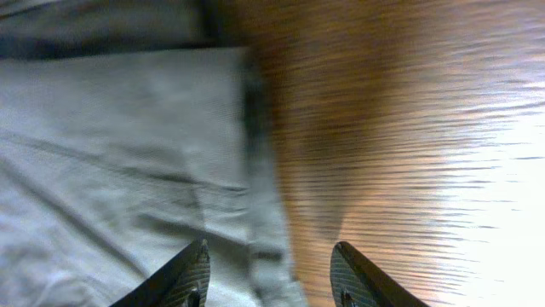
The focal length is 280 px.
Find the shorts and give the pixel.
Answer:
[119,170]

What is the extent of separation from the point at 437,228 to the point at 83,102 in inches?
5.77

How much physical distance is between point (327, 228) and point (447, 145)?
0.168ft

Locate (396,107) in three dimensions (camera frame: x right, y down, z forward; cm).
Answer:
(3.3, -1.2, 7.2)

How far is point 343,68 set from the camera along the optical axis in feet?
0.236

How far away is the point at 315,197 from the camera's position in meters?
0.099

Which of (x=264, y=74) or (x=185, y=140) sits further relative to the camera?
(x=185, y=140)

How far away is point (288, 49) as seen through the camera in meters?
0.075

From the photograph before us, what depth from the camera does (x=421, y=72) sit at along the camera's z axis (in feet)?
0.215

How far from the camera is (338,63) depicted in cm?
7.2

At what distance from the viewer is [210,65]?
0.091 m

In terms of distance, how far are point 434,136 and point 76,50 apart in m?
0.130

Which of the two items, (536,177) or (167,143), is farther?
(167,143)

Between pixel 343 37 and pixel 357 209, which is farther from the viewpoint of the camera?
pixel 357 209

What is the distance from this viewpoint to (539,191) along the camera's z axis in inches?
2.74

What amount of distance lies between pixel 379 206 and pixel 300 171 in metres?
0.028

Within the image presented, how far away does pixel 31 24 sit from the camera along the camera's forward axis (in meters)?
0.105

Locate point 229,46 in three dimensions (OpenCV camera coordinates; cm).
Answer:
(-1.2, -3.2, 8.4)
